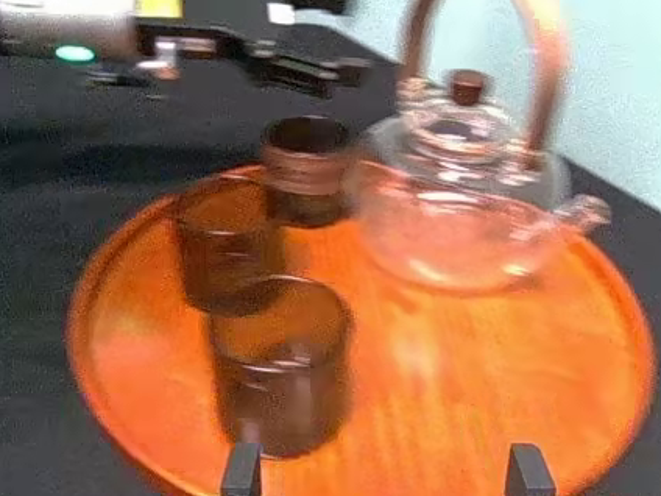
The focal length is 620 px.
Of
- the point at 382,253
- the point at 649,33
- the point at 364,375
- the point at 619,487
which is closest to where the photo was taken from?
the point at 619,487

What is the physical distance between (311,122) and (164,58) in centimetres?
12.0

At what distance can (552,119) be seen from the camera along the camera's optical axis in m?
0.330

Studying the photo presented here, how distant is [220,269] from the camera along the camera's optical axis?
1.139 feet

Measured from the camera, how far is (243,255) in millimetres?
345

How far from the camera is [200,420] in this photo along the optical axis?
29.9 cm

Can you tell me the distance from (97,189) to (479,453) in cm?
35.6

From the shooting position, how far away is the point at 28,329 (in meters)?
0.357

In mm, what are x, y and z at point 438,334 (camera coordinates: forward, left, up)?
(356, -64, -51)

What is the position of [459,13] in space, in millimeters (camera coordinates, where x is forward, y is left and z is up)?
(663, -139, 252)

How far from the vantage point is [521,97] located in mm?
611

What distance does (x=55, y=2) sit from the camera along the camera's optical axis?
1.249 feet

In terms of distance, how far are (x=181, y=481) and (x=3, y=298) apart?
0.197 metres

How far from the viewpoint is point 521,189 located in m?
0.354

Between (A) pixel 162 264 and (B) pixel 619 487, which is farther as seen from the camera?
(A) pixel 162 264

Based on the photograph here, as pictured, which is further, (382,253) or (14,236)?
(14,236)

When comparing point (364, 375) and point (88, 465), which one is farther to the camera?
point (364, 375)

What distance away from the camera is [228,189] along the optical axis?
0.393 metres

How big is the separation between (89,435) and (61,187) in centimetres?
25.8

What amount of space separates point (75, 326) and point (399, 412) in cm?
17.7

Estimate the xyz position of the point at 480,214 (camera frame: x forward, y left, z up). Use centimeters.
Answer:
(35.8, -8.9, 1.9)

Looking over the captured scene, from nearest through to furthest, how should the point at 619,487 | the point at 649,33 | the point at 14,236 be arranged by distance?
the point at 619,487 < the point at 14,236 < the point at 649,33

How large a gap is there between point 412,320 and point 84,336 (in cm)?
18.4
